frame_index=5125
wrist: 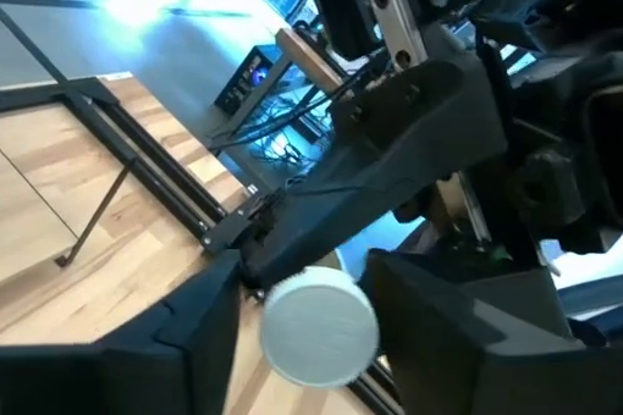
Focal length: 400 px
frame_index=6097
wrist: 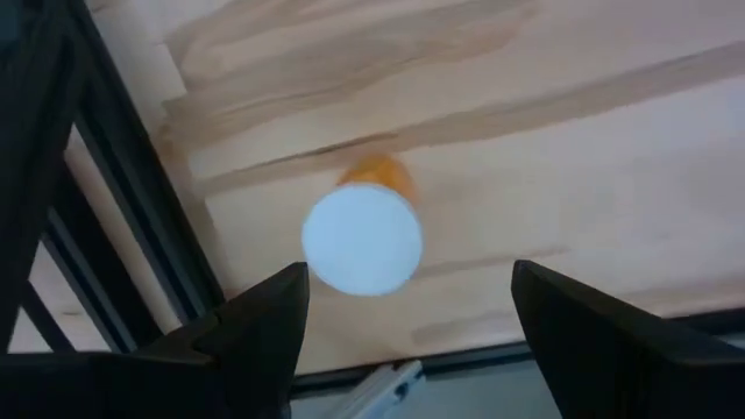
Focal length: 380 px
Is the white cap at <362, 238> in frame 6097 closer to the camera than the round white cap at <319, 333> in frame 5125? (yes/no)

no

